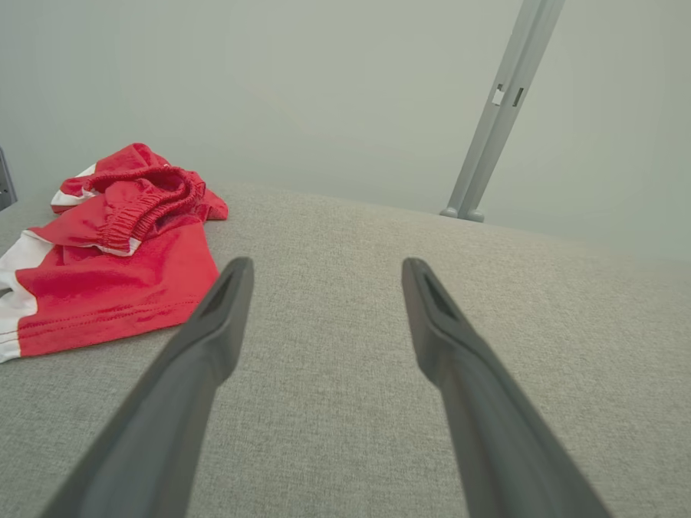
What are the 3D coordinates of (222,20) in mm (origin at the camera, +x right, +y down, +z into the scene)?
(-201, -394, 586)

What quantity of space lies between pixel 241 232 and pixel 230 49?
0.44 meters

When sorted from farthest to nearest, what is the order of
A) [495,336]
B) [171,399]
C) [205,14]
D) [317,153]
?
[317,153], [205,14], [495,336], [171,399]

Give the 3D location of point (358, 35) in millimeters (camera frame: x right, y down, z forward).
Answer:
(22, -375, 617)

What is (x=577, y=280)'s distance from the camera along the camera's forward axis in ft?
1.27

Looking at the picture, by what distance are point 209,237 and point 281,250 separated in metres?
0.07

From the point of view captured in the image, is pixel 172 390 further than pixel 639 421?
No

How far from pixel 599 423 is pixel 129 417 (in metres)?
0.28

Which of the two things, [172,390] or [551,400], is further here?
[551,400]

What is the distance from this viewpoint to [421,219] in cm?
45.0

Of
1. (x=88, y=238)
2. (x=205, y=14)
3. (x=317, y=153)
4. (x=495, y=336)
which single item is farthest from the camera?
(x=317, y=153)

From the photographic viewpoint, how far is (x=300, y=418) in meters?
0.21

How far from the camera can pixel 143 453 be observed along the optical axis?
0.190 ft

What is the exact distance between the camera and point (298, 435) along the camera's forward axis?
199 millimetres

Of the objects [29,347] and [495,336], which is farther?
[495,336]

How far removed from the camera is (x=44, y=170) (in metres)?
0.70

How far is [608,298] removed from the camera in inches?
14.45

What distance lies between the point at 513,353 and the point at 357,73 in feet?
1.81

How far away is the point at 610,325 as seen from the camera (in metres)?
0.33

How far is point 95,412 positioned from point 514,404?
0.667 ft

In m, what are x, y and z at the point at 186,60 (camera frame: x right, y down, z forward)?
(-0.273, -0.345, 0.614)

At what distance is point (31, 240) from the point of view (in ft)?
0.90

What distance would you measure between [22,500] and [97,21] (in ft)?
2.32
